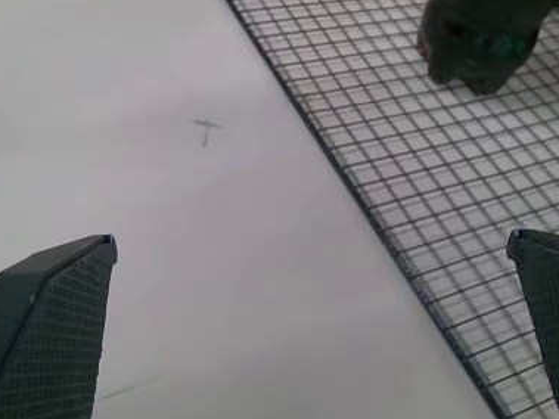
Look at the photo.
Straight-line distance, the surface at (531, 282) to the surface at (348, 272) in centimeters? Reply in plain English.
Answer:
Just about 14.7 cm.
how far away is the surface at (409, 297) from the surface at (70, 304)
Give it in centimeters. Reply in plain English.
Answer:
Around 18.2 cm, point to point.
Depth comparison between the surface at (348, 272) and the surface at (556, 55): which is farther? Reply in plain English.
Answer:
I think the surface at (556, 55).
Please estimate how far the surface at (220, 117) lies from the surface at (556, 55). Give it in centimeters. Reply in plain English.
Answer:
They're about 22.6 cm apart.
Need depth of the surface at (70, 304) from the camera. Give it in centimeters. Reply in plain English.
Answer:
I'd estimate 8.0 cm.
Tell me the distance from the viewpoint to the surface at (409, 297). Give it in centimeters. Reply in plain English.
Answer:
I'd estimate 24.0 cm.
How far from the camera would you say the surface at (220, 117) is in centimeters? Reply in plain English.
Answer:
Looks like 28.5 cm.
